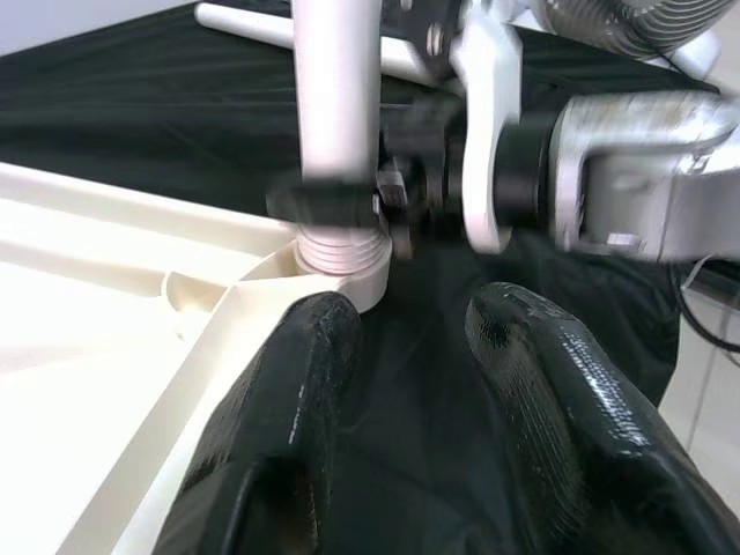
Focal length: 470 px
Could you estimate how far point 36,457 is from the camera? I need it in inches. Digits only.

7.2

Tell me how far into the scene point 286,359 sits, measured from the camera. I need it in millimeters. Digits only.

69

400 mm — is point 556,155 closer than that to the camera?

Yes

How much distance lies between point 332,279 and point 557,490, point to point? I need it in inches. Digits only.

6.6

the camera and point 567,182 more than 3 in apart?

Yes

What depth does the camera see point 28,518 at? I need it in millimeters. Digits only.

167

